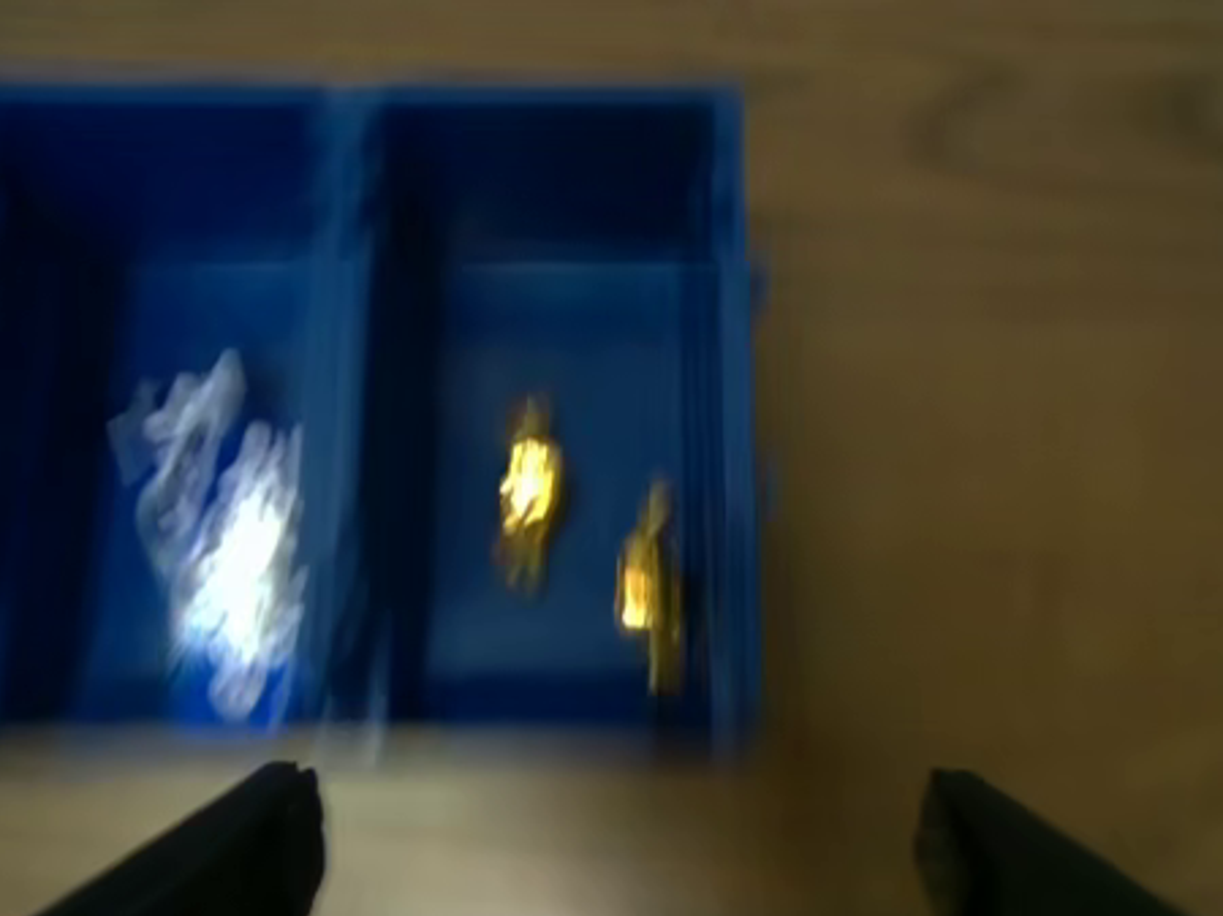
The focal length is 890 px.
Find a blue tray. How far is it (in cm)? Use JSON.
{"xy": [452, 248], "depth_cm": 28.9}
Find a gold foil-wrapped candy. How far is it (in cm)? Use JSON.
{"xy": [531, 493], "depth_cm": 28.1}
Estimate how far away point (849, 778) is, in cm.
27.1
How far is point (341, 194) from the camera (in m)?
0.215
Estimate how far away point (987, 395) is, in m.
0.300
